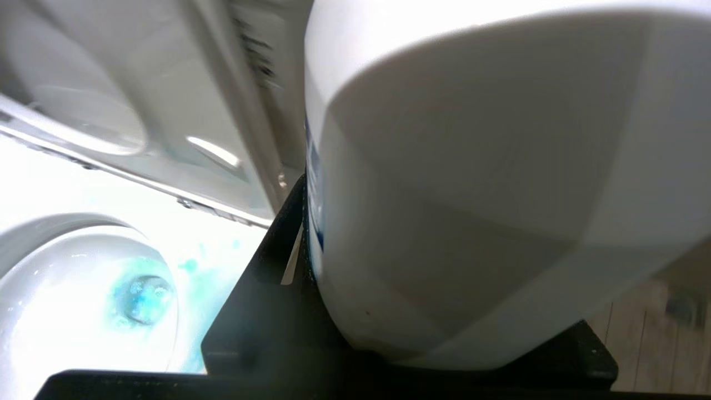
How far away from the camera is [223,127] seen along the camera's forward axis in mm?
270

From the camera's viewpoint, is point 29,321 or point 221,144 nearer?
point 221,144

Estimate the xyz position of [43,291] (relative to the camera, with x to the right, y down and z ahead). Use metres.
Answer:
(-0.443, 0.129, 0.501)

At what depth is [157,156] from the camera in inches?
14.07

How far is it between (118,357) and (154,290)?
0.350ft

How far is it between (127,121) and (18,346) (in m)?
0.411

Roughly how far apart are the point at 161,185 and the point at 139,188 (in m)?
0.054

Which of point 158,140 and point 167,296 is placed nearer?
point 158,140

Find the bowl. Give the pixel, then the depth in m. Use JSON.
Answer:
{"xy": [84, 300], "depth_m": 0.535}

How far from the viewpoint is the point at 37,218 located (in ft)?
1.430

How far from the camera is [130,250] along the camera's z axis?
1.774 feet

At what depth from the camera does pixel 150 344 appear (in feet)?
1.791

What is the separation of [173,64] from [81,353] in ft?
1.717

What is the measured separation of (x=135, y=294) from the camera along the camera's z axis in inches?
22.83

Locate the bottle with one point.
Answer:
[489,183]

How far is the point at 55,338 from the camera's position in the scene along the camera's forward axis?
1.671 feet

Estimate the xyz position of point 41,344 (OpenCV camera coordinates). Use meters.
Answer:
(-0.443, 0.203, 0.500)

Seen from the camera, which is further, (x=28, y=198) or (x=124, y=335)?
(x=124, y=335)

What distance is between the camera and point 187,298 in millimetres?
429
